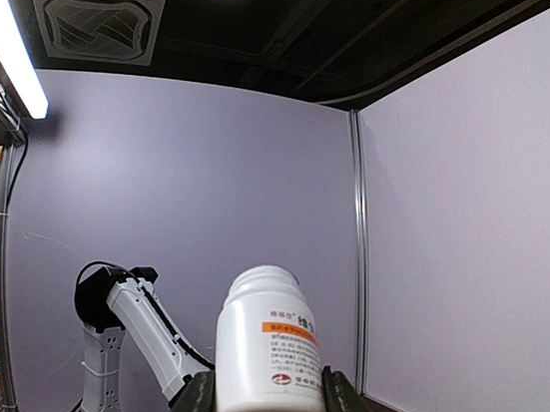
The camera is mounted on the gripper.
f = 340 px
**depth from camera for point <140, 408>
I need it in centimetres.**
71.1 centimetres.

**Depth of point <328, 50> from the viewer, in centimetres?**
308.0 centimetres.

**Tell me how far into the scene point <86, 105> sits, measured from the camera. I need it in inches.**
29.7 inches.

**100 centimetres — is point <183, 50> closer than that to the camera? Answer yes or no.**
No.

